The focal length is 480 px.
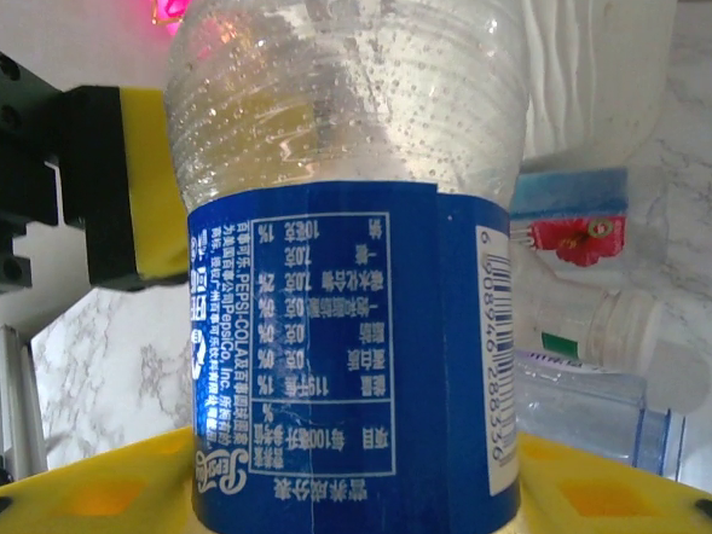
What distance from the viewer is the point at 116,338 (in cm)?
46.8

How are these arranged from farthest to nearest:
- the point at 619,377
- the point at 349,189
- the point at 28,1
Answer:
the point at 28,1
the point at 619,377
the point at 349,189

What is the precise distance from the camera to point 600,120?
31.5 centimetres

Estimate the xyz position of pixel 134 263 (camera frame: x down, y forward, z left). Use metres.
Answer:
(-0.001, 0.130, 0.061)

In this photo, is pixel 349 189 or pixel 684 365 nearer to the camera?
pixel 349 189

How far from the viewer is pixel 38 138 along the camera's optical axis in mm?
128

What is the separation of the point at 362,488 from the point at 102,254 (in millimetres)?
110

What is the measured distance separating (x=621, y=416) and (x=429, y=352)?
17.8 centimetres

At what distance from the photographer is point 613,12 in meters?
0.27

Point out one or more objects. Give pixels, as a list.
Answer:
- clear bottle (353,337)

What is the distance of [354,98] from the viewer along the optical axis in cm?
6.3

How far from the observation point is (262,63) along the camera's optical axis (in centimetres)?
6.4

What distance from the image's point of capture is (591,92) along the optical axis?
0.30 metres

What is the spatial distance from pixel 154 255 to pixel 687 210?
323mm

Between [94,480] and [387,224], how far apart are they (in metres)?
0.06

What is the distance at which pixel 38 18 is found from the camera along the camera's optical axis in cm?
47.2

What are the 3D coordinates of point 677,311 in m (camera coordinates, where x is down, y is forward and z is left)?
(0.025, 0.267, -0.181)

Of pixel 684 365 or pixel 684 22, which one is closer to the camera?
pixel 684 365
